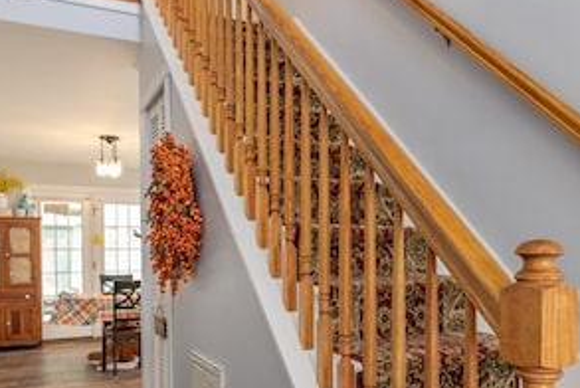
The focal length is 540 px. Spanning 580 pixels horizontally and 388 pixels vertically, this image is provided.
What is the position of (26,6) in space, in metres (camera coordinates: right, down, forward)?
(-1.40, -0.97, 3.19)

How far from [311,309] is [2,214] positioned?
6376 mm

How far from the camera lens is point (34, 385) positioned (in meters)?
4.71

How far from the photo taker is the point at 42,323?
6892 millimetres

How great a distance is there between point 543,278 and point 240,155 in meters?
1.33

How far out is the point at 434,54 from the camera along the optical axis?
2.39 m

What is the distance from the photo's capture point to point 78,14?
3.28 m

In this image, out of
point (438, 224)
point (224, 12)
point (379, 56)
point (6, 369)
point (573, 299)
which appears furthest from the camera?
point (6, 369)

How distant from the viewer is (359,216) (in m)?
2.25

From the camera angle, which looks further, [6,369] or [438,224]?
[6,369]

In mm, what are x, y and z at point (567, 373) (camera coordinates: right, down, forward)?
(907, 586, 1630)

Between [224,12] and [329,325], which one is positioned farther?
[224,12]

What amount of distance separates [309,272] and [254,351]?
0.40m

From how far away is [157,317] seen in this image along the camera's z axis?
2896mm

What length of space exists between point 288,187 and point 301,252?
0.21m

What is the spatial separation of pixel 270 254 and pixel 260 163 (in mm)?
296

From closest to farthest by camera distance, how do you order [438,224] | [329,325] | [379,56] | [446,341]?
[438,224] < [329,325] < [446,341] < [379,56]

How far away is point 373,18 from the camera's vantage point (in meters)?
2.84

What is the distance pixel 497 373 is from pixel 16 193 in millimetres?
6949

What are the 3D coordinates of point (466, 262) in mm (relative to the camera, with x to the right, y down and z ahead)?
(285, 113, 838)

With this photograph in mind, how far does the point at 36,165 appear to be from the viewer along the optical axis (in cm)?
745

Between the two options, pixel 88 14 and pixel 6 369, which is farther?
pixel 6 369

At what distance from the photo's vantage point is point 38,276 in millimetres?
6722
